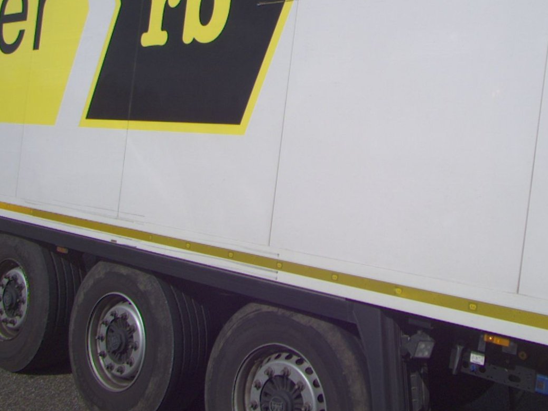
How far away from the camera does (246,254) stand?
2608 millimetres

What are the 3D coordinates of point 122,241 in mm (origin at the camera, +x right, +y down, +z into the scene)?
(-965, 228, 3562)

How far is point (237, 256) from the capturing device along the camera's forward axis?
3192 millimetres

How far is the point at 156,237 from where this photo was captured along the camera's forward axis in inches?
124

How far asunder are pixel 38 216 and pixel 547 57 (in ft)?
11.1

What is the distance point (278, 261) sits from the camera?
2.50 meters

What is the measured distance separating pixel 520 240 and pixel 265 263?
3.82 ft

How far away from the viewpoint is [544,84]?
183cm

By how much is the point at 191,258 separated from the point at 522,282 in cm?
200

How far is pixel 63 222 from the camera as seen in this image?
366 cm

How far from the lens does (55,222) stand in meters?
3.73

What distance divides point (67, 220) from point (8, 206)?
32.8 inches

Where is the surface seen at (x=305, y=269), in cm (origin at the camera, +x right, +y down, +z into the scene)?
(16, 31, 257)

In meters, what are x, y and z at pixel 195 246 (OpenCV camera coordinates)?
(-0.41, 0.21, 2.86)

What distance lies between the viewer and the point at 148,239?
316 centimetres

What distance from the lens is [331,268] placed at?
234cm
